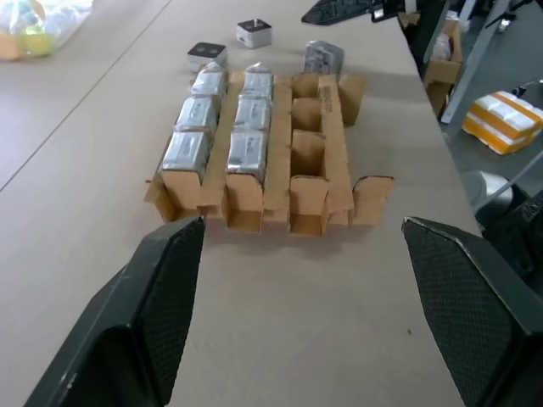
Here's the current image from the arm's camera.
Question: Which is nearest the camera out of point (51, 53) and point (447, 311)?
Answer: point (447, 311)

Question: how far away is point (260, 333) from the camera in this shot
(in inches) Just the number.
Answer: 7.8

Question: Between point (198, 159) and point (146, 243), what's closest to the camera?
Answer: point (146, 243)

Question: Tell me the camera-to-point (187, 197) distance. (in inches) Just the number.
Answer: 9.9

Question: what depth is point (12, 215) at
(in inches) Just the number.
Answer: 10.2

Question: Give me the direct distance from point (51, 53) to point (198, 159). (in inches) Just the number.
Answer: 14.2

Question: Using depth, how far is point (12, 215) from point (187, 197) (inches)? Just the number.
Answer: 5.6

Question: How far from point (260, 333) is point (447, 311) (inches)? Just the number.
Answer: 5.5

